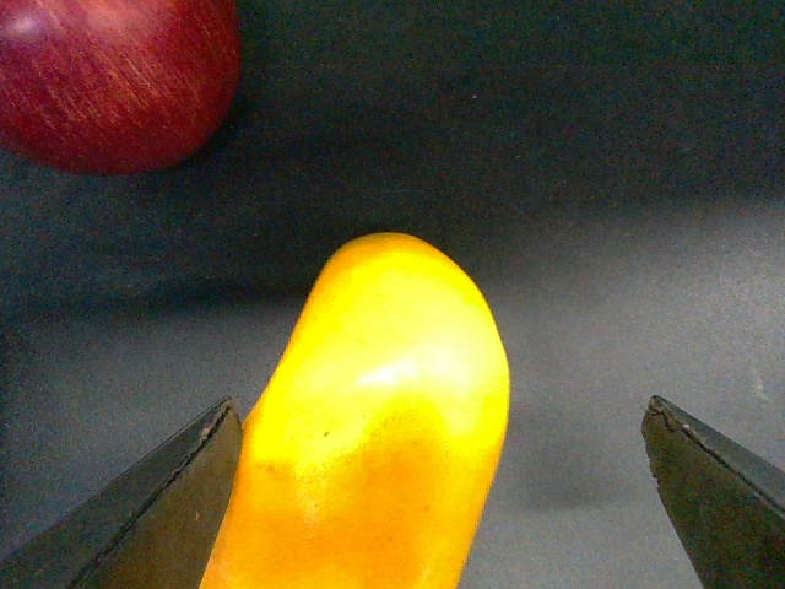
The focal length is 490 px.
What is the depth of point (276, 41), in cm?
17.1
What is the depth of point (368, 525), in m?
0.094
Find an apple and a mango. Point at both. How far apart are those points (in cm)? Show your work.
Apple: pixel (118, 86), depth: about 10.8 cm
Mango: pixel (374, 428), depth: about 9.7 cm
Gap across the image: about 9.3 cm
Depth gap = 10.8 - 9.7 = 1.1 cm
Distance = sqrt(gap across the image^2 + depth gap^2) = sqrt(9.3^2 + 1.1^2) = 9.4 cm
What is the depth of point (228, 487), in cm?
9.5
